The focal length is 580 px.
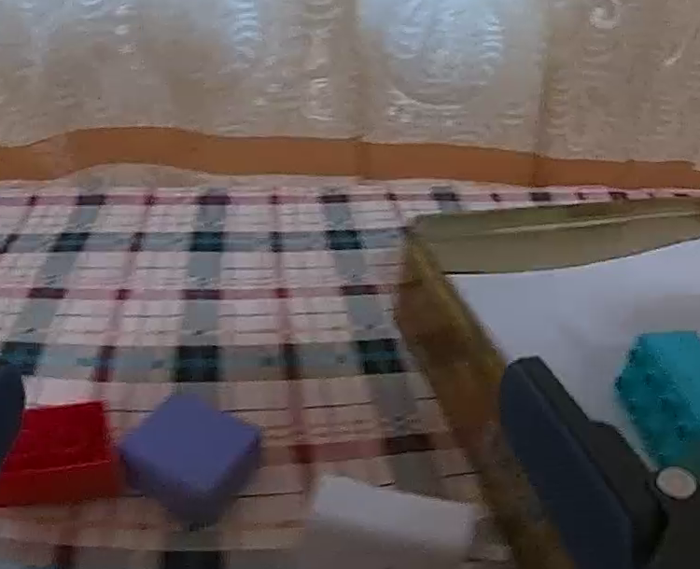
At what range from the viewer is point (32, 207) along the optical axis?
34.4cm

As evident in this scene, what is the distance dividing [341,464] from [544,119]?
0.340 m

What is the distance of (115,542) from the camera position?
0.550 feet

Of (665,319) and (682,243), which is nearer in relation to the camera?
(665,319)

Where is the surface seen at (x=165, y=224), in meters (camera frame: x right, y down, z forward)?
(-0.117, -0.037, 0.348)

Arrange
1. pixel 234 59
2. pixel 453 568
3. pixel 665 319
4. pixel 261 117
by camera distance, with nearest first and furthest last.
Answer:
1. pixel 453 568
2. pixel 665 319
3. pixel 234 59
4. pixel 261 117

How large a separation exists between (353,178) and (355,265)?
113 millimetres

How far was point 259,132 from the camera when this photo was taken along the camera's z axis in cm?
39.2

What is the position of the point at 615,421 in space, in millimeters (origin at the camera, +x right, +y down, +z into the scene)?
(118, 63, 230)

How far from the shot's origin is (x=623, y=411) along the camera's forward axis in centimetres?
23.5

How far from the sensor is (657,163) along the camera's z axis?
47.5cm

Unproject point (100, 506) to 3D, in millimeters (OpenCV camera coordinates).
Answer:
(-84, 82, 178)

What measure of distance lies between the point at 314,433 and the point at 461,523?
86mm

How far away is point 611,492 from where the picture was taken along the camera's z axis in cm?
7.3

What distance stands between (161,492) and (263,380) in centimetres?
7.9

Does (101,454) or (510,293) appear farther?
(510,293)

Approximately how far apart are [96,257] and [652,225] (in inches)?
13.97

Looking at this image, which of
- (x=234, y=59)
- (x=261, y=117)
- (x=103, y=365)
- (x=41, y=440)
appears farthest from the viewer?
(x=261, y=117)

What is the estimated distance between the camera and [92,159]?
0.381 metres

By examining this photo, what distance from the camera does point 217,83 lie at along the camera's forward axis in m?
0.368

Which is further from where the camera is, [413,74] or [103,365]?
[413,74]

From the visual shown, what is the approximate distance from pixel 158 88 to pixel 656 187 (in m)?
0.450

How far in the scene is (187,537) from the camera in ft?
0.576
